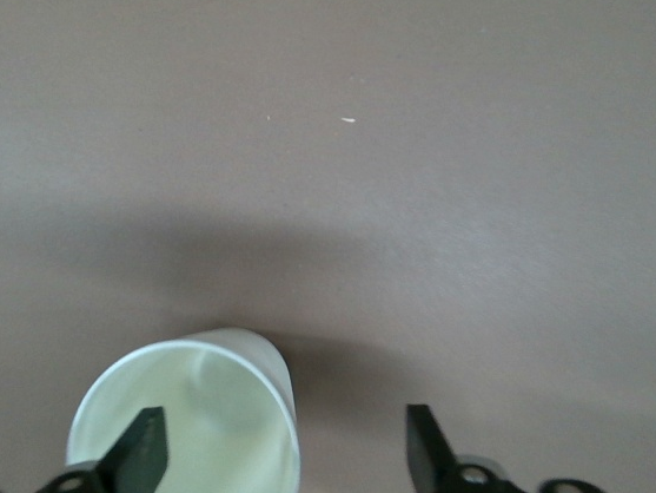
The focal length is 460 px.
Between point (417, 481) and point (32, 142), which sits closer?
point (417, 481)

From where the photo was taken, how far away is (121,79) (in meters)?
0.229

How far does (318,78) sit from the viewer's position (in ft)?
0.744

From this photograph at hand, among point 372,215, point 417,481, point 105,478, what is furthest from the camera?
point 372,215

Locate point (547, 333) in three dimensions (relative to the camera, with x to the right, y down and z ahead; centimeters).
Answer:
(10.7, 4.3, 22.5)

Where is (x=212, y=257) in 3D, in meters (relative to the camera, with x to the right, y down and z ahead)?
(-0.058, 0.006, 0.229)

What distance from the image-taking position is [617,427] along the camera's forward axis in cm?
22.4

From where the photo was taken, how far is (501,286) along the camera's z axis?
22.5cm

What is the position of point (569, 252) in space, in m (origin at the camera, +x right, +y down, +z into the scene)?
(0.118, 0.003, 0.224)

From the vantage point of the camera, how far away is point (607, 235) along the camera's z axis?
0.224 meters

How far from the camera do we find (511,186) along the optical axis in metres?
0.225

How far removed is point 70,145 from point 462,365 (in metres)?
0.228

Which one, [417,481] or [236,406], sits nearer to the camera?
[417,481]

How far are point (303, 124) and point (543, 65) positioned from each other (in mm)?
121

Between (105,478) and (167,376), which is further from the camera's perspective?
(167,376)

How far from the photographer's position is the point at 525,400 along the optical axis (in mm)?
225

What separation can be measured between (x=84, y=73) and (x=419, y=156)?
0.577 ft

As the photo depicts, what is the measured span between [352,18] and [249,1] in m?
0.053

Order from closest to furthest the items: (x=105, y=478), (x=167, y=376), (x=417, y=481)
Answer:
(x=105, y=478) → (x=417, y=481) → (x=167, y=376)

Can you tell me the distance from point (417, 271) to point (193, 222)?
115 millimetres

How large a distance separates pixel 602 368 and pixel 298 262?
158 mm

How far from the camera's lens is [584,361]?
8.84 inches

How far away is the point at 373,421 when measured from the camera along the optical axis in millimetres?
227
